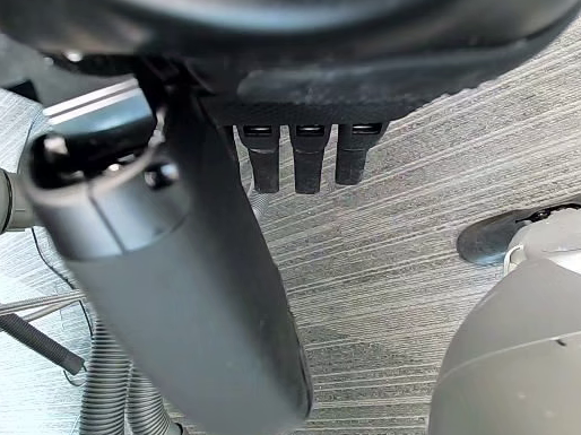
The distance from the camera to the spot at 491,370 minus the distance to the spot at 53,45 comes out to 7.7 cm.
The depth of the spot at 331,192 exceeds that of the spot at 476,120 by 11.2 cm.
Comparing the spot at 330,214 and the spot at 253,280, the more distant object is the spot at 330,214.
The spot at 217,162 has a depth from the camera of 6.2 cm.
The Euclidean distance from the spot at 331,192 to the spot at 476,120 measures 26.7 cm.
